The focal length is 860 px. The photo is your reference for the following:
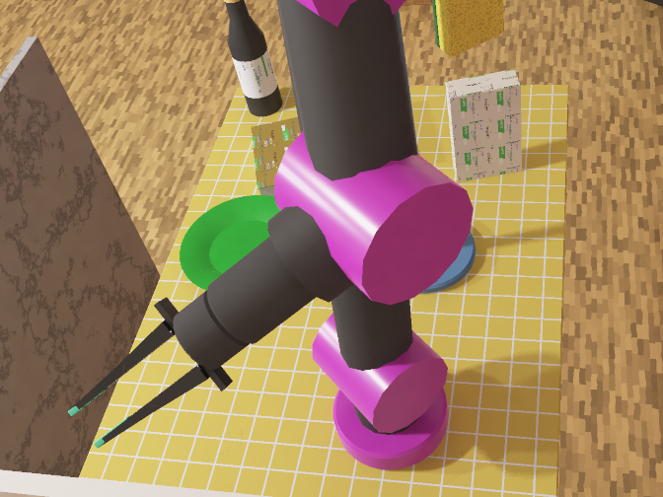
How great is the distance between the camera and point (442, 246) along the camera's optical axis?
2.080 feet

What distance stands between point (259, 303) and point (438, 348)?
19.50 inches

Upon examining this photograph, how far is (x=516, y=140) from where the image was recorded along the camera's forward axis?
1.232 m

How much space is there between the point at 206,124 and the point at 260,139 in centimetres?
159.9

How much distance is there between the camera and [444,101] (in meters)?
1.415

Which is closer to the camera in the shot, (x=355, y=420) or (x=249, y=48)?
(x=355, y=420)

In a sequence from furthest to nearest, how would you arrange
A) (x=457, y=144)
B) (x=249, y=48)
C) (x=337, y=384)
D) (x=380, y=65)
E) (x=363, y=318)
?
(x=249, y=48) > (x=457, y=144) > (x=337, y=384) > (x=363, y=318) > (x=380, y=65)

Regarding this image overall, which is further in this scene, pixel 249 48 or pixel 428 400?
pixel 249 48

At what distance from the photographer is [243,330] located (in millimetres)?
659

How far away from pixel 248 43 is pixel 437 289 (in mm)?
512

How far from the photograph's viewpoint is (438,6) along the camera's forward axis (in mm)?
923

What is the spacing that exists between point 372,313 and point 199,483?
0.359m

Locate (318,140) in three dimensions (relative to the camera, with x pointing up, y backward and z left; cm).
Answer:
(7.6, -60.9, 0.9)

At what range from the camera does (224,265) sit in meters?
1.253

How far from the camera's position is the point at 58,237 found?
64.48 inches

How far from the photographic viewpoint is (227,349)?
669mm

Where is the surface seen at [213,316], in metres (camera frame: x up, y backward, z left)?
(-0.052, -0.661, 0.090)
